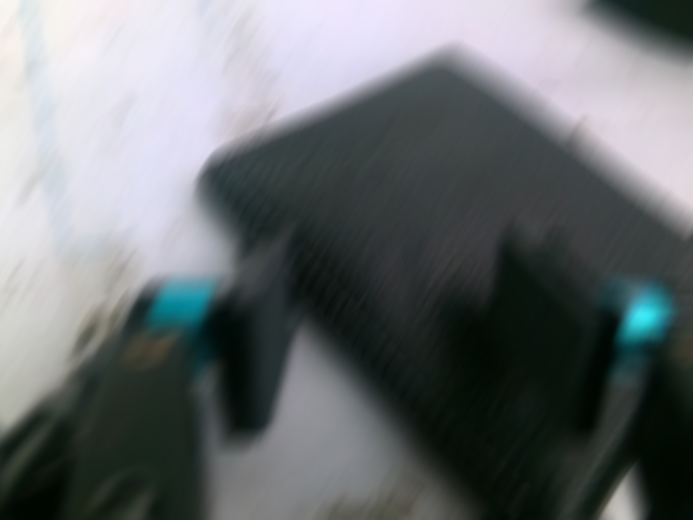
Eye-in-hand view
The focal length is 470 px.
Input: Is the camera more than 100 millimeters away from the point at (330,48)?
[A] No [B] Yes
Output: B
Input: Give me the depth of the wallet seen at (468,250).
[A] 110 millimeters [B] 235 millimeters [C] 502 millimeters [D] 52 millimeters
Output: A
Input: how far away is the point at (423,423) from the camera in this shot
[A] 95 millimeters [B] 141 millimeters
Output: A
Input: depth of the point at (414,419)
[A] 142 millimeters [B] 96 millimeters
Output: B
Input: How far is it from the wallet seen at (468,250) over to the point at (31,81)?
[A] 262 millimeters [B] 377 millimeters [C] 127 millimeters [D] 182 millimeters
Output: C
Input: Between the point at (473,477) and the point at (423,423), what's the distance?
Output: 14 millimeters
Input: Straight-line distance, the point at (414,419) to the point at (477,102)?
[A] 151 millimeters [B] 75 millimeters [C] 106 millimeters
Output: C
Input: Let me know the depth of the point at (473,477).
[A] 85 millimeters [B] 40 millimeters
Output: A
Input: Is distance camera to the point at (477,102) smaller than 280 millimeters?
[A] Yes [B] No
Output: A
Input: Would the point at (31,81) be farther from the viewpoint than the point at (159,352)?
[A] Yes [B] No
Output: A
